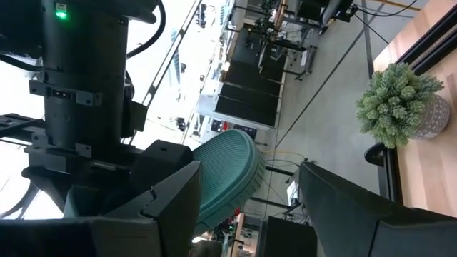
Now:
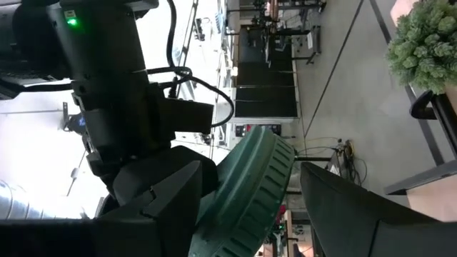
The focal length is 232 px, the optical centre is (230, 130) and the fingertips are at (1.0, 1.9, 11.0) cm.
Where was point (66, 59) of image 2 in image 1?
[45, 45]
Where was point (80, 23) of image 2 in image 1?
[69, 19]
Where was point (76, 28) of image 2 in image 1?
[63, 21]
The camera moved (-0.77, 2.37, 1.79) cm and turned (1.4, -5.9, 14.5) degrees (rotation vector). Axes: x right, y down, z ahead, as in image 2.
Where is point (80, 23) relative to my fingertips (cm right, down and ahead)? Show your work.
In image 1: (69, 19)
Lens distortion: small
With the camera's turn undone = (69, 19) rotated by (-1.4, 5.9, -14.5) degrees = (83, 70)
Shift in y = 70 - 23 = 47 px
Pixels from centre = 70 - 130 = -60 px
Depth = (focal length * move down - pixels from centre * move ahead) / shift = (232 * 2.37 - (-60) * 1.79) / 47 = (549.84 - (-107.4)) / 47 = 657.24 / 47 = 14.0 cm
Right of the camera: about -9.2 cm
Down from the camera: about -6.5 cm
From the fingertips = (right, down, depth) - fingertips = (-9.2, -6.5, 14.0) - (1.0, 1.9, 11.0) = (-10.2, -8.4, 3.0) cm
Between the fingers? no
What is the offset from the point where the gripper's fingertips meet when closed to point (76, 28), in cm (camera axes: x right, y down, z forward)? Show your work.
In image 1: (63, 21)
Lens distortion: small
With the camera's turn undone = (63, 21) rotated by (-1.4, 5.9, -14.5) degrees = (79, 74)
Shift in y = 74 - 28 = 46 px
Pixels from centre = 74 - 130 = -56 px
Depth = (focal length * move down - pixels from centre * move ahead) / shift = (232 * 2.37 - (-56) * 1.79) / 46 = (549.84 - (-100.24)) / 46 = 650.08 / 46 = 14.1 cm
Right of the camera: about -9.5 cm
Down from the camera: about -6.3 cm
From the fingertips = (right, down, depth) - fingertips = (-9.5, -6.3, 14.1) - (1.0, 1.9, 11.0) = (-10.5, -8.2, 3.1) cm
Between the fingers? no
